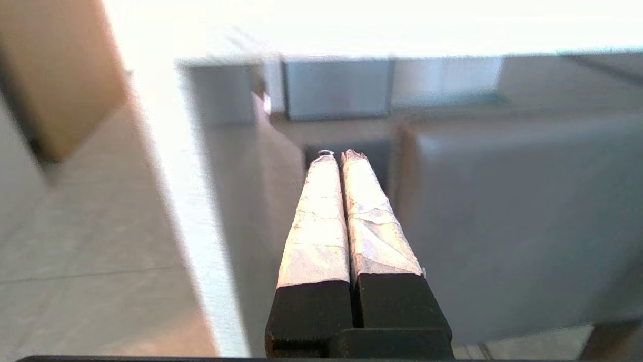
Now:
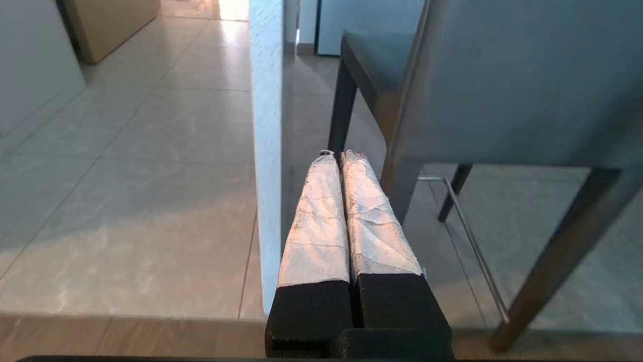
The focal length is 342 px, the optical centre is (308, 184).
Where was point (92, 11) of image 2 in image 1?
[55, 108]
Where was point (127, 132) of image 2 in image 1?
[94, 240]
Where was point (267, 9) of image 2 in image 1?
[200, 217]
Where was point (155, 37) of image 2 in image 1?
[125, 121]
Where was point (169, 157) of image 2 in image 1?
[140, 265]
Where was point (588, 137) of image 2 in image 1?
[604, 304]
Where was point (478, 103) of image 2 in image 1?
[470, 303]
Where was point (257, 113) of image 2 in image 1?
[210, 307]
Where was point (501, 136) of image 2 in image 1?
[502, 322]
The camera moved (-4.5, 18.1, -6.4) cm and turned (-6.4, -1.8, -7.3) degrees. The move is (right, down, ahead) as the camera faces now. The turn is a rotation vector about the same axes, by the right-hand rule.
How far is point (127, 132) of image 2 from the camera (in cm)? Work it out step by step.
In image 1: (94, 240)
Lens distortion: small
With the camera's turn undone = (94, 240) rotated by (6.4, 1.8, 7.3) degrees = (107, 175)
Shift in y = 175 - 132 = 43 px
Pixels from centre = 175 - 184 = -9 px
Depth = (focal length * move down - pixels from centre * move ahead) / shift = (342 * 18.1 - (-9) * (-6.4)) / 43 = (6190.2 - 57.6) / 43 = 6132.6 / 43 = 142.6 cm
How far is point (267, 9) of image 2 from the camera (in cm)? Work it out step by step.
In image 1: (200, 217)
Lens distortion: small
With the camera's turn undone = (200, 217) rotated by (6.4, 1.8, 7.3) degrees = (211, 166)
Shift in y = 166 - 9 = 157 px
Pixels from centre = 166 - 184 = -18 px
Depth = (focal length * move down - pixels from centre * move ahead) / shift = (342 * 18.1 - (-18) * (-6.4)) / 157 = (6190.2 - 115.2) / 157 = 6075 / 157 = 38.7 cm
